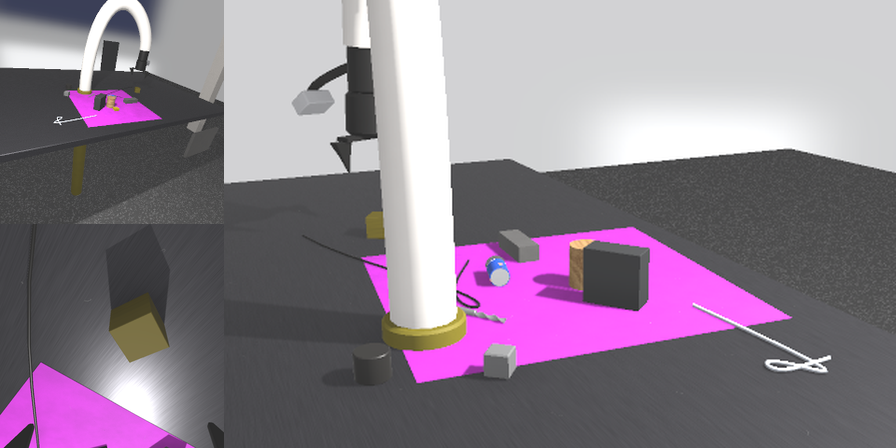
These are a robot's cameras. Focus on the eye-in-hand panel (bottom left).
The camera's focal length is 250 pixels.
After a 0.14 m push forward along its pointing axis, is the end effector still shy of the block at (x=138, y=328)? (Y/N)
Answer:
N
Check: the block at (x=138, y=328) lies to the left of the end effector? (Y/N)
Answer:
N
